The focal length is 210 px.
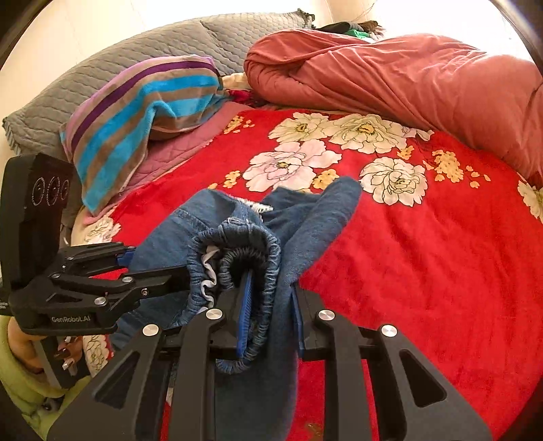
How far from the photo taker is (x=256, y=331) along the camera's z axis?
0.106 m

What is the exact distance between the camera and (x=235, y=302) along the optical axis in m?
0.089

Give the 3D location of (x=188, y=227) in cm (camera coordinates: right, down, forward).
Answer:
(-7.2, 0.4, 17.3)

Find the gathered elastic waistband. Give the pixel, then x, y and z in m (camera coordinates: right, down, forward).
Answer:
[244, 244], at (-0.014, 0.012, 0.118)

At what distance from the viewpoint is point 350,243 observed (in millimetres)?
212

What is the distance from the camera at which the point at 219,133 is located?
0.575 meters

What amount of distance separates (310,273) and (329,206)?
0.085 meters

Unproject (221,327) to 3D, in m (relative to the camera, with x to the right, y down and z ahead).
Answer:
(-0.019, 0.041, 0.074)

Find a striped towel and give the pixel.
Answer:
(136,115)

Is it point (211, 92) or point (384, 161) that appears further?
point (211, 92)

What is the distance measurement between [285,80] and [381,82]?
33.4 cm

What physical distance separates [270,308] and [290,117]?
0.495 metres

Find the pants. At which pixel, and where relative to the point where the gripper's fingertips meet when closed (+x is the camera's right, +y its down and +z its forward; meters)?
(319, 217), offset (0.032, -0.041, 0.010)

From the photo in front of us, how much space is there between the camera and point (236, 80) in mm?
764

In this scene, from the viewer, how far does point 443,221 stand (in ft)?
0.629

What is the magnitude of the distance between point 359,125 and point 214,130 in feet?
1.373

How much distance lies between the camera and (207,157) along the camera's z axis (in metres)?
0.467

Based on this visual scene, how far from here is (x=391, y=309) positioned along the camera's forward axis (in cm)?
15.2

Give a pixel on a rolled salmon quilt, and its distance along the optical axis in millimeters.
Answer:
(407, 78), 290 millimeters

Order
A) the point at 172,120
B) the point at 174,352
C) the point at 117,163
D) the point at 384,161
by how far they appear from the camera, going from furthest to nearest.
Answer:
1. the point at 172,120
2. the point at 117,163
3. the point at 384,161
4. the point at 174,352

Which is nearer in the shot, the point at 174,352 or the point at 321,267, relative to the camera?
the point at 174,352
